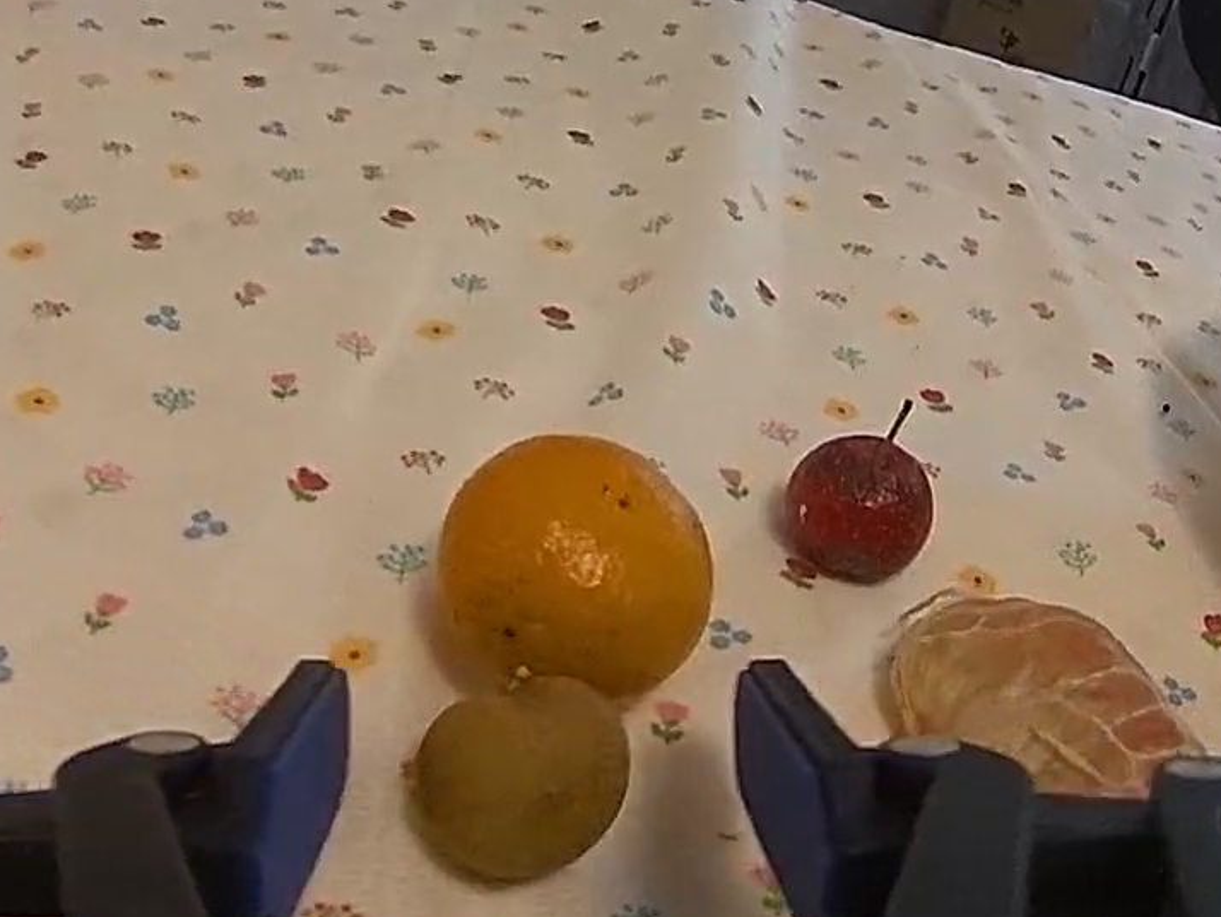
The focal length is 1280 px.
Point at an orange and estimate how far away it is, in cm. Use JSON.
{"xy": [577, 560], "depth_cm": 17.1}
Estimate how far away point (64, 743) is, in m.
0.16
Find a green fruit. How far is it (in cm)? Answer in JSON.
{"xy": [524, 786], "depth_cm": 15.2}
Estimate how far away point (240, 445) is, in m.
0.22
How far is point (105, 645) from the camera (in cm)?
17.6
